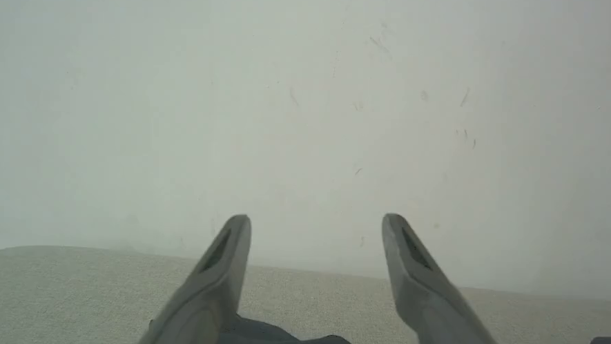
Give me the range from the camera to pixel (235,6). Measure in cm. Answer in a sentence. Measured from the camera, pixel (235,6) is 47.3 cm away.
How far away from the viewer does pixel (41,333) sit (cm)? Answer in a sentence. The distance from the camera to pixel (41,333) is 31.2 cm.
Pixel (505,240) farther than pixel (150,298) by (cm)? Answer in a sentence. Along the viewing axis, pixel (505,240) lies beyond pixel (150,298) by 21.6 cm.
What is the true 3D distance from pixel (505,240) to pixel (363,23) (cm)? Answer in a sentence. Measured point to point, pixel (505,240) and pixel (363,23) are 44.9 cm apart.
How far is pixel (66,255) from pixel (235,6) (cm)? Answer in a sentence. The 3D distance between pixel (66,255) and pixel (235,6) comes to 40.2 cm.
